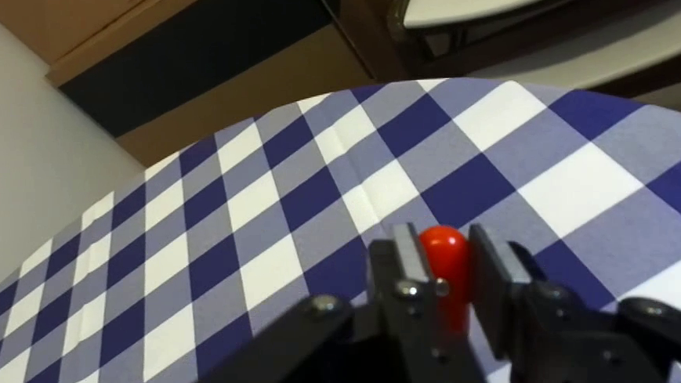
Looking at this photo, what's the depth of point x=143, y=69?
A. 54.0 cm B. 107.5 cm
B
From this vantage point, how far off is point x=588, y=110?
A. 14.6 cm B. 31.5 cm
B
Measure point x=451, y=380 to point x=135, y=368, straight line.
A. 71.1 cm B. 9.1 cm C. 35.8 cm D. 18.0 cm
C
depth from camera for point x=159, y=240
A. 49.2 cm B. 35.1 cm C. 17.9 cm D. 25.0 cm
A
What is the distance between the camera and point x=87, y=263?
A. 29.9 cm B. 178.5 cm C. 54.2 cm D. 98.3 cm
C
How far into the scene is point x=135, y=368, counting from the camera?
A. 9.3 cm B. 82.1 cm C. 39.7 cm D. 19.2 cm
C
